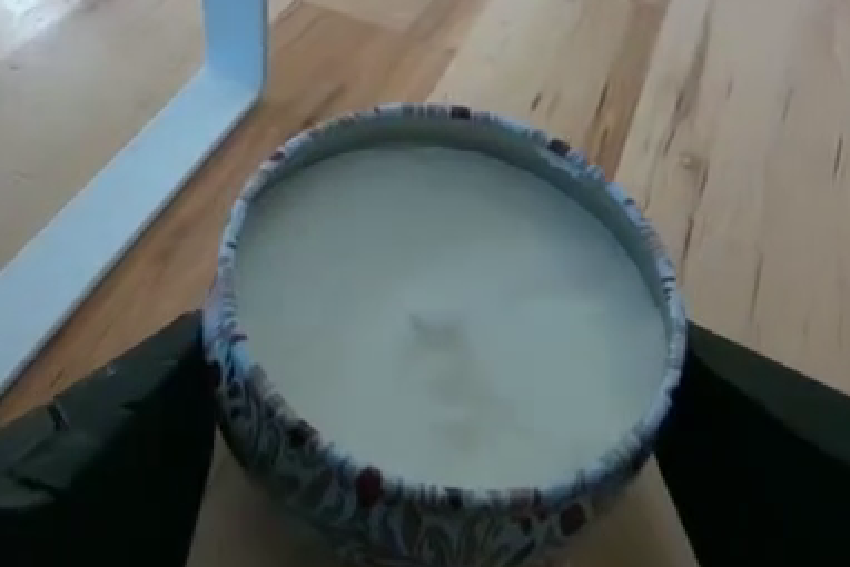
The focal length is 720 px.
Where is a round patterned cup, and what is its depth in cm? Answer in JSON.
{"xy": [423, 530], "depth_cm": 7.3}
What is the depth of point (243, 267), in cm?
8.8
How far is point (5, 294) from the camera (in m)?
0.12
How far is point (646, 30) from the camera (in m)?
0.19
